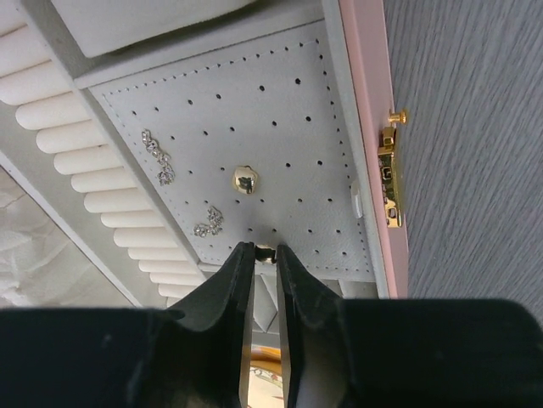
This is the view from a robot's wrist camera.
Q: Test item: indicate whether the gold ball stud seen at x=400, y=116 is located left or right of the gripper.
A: Right
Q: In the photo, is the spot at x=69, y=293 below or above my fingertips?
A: Below
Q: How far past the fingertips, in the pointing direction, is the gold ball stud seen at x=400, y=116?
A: 42 millimeters
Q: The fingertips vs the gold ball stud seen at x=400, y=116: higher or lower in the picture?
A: Lower
